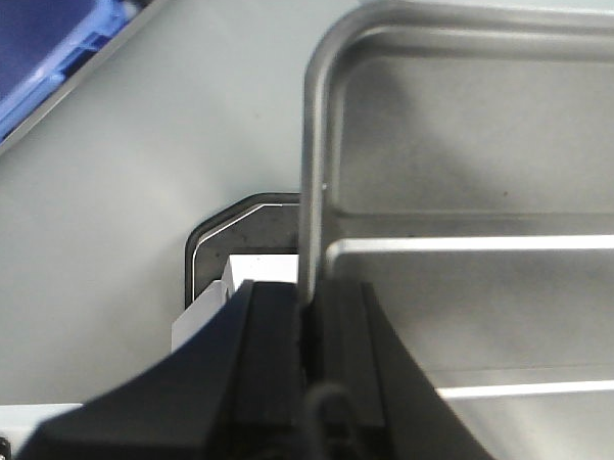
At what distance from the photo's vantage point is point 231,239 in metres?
0.92

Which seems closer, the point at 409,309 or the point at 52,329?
the point at 409,309

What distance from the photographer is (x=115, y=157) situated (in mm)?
883

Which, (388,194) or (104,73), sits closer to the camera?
(388,194)

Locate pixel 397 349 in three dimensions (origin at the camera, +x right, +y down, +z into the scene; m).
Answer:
(0.016, 0.021, 0.093)

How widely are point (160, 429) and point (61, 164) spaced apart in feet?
3.07

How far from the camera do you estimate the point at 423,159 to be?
0.14 meters

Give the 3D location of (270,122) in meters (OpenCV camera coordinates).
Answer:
(-0.073, -0.215, 0.998)

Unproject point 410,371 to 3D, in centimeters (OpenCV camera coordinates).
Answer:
(1.7, 2.4, 8.6)

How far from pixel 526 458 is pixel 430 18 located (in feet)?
0.52

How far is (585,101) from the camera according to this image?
0.461ft

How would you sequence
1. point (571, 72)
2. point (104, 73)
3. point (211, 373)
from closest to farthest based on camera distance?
point (211, 373), point (571, 72), point (104, 73)

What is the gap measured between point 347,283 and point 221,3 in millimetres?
1034

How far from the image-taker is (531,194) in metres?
0.15

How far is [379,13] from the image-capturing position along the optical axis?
110mm

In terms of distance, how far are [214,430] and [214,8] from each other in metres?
1.07

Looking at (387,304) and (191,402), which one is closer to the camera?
(191,402)

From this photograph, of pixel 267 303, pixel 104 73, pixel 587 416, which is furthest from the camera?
pixel 104 73

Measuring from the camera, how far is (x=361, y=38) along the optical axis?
115mm

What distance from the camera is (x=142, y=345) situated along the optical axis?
982mm

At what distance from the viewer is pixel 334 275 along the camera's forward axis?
140mm

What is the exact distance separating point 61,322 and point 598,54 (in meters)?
1.01
